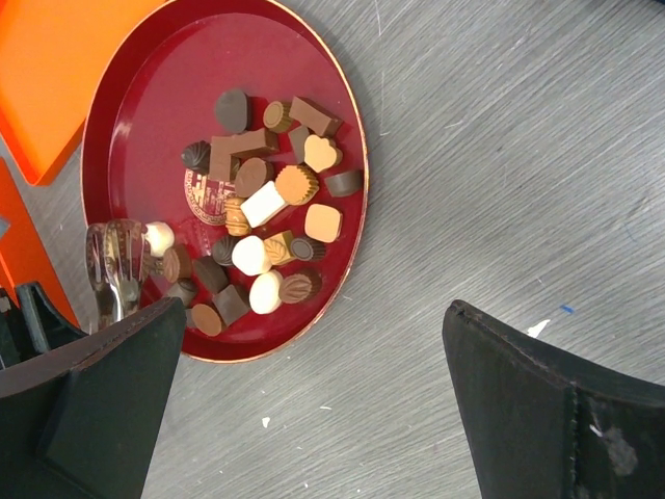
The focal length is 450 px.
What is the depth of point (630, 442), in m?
0.061
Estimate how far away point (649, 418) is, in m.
0.057
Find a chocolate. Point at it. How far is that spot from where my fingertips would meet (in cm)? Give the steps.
Where the fingertips would meet: pixel (309, 309), depth ~ 14.9 cm
Chocolate: pixel (263, 208), depth ~ 35.0 cm
Forward = object depth - fingertip depth = 35.0 - 14.9 = 20.1 cm
Right of the fingertips ~ -4.0 cm
Down from the fingertips ~ -5.4 cm
Straight-line distance = sqrt(forward**2 + right**2 + down**2) = sqrt(20.1**2 + (-4.0)**2 + (-5.4)**2) = 21.2 cm
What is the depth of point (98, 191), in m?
0.448
